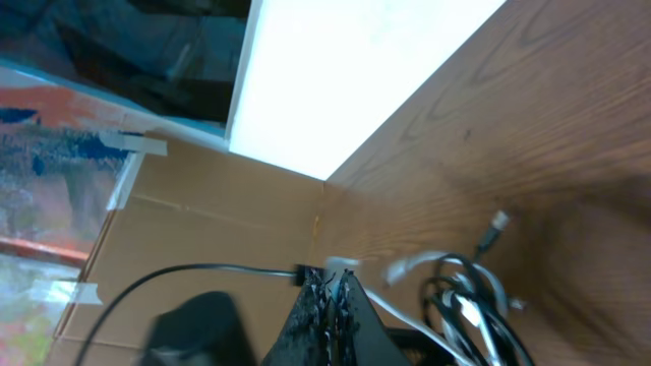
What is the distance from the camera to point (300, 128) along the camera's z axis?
36.29 inches

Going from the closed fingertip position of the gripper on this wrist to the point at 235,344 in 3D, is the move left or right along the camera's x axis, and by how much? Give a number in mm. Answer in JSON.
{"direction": "left", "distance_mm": 56}

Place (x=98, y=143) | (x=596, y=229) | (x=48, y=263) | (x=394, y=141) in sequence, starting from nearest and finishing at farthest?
(x=596, y=229)
(x=394, y=141)
(x=48, y=263)
(x=98, y=143)

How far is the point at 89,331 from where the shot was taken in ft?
2.640

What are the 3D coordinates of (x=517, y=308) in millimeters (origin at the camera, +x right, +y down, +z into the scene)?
(202, 132, 339)

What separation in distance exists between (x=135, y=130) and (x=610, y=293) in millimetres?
1126

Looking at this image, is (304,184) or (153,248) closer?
(153,248)

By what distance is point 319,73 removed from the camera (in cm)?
72.1

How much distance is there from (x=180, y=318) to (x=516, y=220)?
0.353 meters

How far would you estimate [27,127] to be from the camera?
35.89 inches

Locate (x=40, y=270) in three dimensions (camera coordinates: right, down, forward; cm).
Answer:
(-70.1, 22.2, 81.1)

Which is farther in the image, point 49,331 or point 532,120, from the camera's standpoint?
point 49,331

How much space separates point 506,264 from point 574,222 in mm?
86

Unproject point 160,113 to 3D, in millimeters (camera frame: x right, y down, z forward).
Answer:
(-519, -218, 1051)

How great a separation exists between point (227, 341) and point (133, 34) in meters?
0.823

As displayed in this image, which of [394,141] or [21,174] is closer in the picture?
[394,141]

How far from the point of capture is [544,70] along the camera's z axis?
15.46 inches

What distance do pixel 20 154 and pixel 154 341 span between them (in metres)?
0.984

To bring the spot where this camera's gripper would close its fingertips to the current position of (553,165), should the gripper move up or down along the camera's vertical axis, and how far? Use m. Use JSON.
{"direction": "up", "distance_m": 0.052}

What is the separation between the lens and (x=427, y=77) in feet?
2.200

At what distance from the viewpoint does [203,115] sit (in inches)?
40.07

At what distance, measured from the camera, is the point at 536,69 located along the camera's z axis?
1.329 ft

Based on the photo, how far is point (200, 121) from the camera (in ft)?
3.469

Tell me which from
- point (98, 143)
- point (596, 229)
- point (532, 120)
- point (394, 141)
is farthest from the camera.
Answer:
point (98, 143)

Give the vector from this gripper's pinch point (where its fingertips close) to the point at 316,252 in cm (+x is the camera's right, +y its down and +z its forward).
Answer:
(-1.7, 18.6, 93.1)

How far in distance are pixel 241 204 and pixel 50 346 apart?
0.568 metres

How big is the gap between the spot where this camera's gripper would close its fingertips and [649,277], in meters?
0.292
